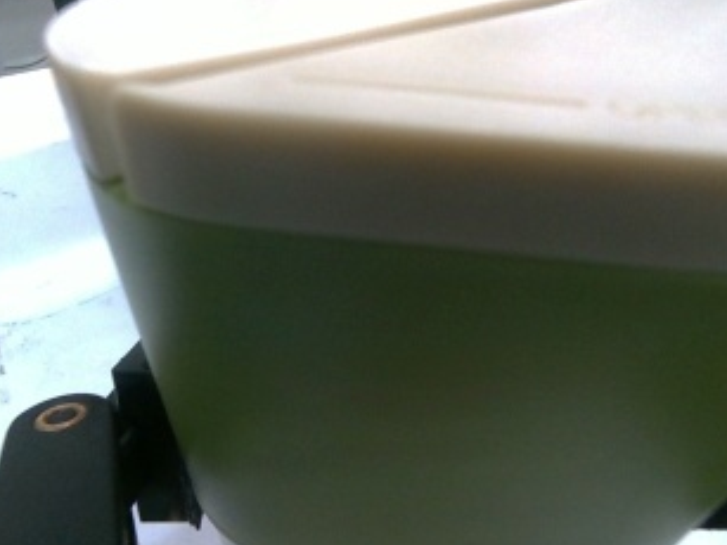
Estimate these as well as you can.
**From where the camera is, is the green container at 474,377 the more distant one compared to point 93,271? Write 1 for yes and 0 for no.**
0

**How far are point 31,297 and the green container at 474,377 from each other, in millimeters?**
194 millimeters

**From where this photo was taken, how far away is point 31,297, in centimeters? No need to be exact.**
19 centimeters

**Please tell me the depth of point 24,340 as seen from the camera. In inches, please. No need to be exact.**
7 inches

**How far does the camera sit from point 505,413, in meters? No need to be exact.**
0.05 meters

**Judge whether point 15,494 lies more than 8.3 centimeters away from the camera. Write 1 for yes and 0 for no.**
0

